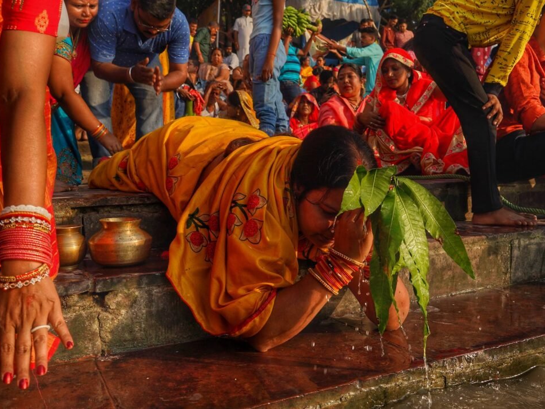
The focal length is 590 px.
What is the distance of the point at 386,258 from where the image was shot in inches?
81.1

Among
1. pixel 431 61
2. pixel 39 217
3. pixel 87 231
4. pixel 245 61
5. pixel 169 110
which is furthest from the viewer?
pixel 245 61

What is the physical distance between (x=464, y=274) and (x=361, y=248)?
4.58ft

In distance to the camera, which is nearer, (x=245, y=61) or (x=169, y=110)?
(x=169, y=110)

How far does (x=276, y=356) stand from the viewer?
2.45 metres

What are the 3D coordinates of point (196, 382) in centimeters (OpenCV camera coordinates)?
(-28, 66, 220)

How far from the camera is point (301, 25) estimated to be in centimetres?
1139

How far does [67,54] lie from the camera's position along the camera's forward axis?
3147mm

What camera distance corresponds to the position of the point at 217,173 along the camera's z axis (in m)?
2.74

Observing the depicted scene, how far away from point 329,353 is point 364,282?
378 millimetres

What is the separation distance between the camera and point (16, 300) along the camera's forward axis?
4.22 feet

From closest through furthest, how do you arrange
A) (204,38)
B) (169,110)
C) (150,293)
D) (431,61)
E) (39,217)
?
(39,217), (150,293), (431,61), (169,110), (204,38)

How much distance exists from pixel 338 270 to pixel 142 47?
2.95 metres

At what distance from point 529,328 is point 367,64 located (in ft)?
24.3

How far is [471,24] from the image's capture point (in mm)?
3895

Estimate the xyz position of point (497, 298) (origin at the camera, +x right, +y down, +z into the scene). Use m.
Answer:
(1.29, 0.54, 3.32)

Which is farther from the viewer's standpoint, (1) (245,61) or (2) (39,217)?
(1) (245,61)

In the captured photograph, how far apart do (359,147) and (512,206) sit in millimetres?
2078

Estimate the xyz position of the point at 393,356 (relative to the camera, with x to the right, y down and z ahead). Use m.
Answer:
(0.50, 0.63, 2.44)

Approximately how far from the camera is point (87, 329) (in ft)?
8.17

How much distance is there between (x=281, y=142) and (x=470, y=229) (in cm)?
162

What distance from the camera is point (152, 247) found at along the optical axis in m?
3.27

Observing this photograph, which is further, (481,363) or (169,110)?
(169,110)
